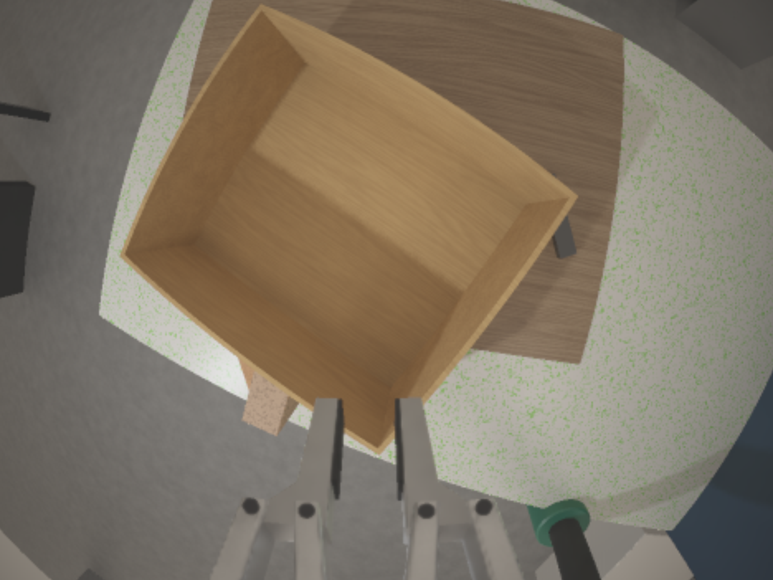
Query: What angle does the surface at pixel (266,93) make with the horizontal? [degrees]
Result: 90
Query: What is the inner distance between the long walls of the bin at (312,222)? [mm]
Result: 269
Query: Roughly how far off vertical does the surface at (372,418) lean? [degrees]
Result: 0
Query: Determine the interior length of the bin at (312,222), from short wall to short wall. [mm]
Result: 310
